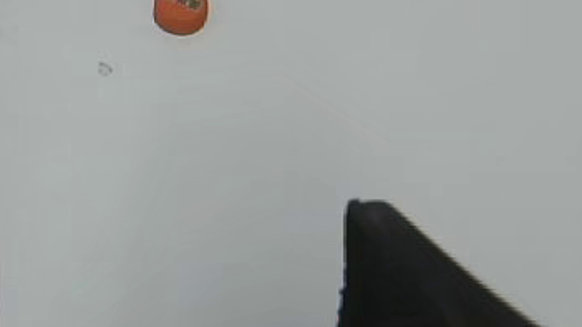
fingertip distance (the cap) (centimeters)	31
